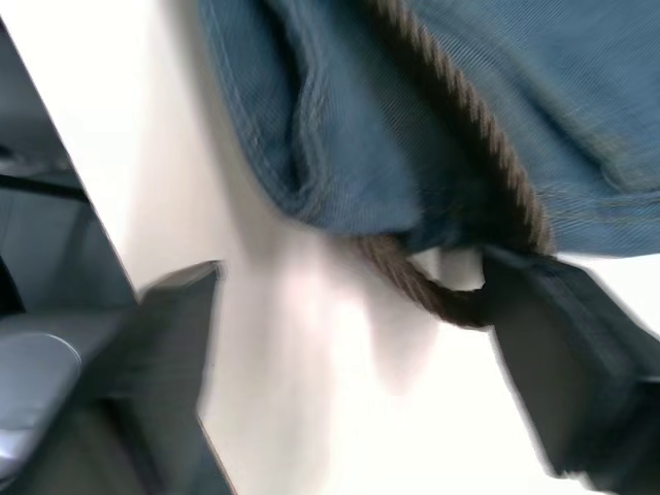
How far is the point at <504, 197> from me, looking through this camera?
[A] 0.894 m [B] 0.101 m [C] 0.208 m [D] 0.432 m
[B] 0.101 m
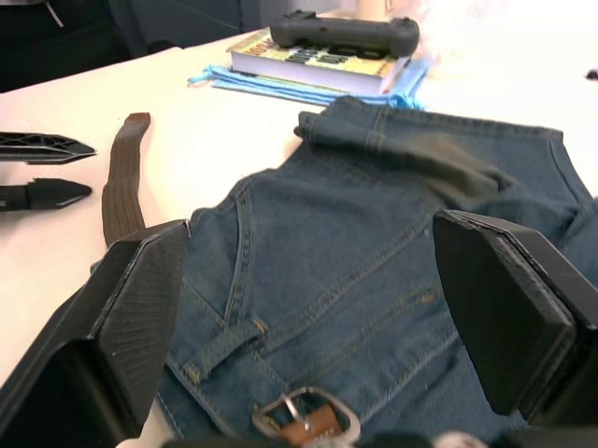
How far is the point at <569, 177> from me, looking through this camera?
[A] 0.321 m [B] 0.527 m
[A] 0.321 m
